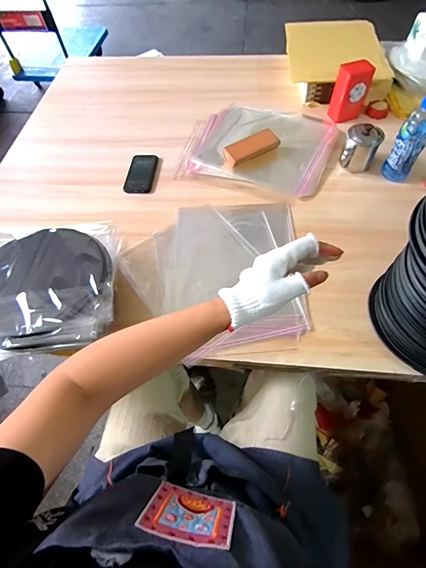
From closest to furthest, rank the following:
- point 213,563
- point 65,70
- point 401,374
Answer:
point 213,563
point 401,374
point 65,70

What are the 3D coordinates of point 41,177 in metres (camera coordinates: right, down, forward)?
(-0.492, -0.306, 0.890)

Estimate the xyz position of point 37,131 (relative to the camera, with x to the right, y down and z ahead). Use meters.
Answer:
(-0.558, -0.486, 0.986)

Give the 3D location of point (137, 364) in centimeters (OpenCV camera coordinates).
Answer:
(-8.6, 9.2, 35.1)

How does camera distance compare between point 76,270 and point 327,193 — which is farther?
point 327,193

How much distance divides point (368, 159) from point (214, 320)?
2.386 ft

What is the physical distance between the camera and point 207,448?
20.44 inches

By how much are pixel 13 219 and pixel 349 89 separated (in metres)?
0.992

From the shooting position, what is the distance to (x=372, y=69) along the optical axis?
0.851m

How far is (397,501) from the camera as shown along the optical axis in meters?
1.002

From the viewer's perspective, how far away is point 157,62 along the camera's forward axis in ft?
3.754

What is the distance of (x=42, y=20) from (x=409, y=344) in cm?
277.7

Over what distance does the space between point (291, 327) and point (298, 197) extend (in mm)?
369

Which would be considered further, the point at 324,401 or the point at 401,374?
the point at 324,401

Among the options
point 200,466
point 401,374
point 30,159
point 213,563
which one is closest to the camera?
point 213,563

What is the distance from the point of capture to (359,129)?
0.808 metres

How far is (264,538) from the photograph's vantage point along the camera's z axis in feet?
0.892

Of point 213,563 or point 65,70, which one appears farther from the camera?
point 65,70

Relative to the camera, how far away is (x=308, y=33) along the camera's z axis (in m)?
1.075

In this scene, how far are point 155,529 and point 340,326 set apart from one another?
506mm

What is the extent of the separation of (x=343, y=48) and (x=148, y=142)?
0.712 m

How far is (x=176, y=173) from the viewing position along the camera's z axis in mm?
882

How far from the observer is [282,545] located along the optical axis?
0.905ft
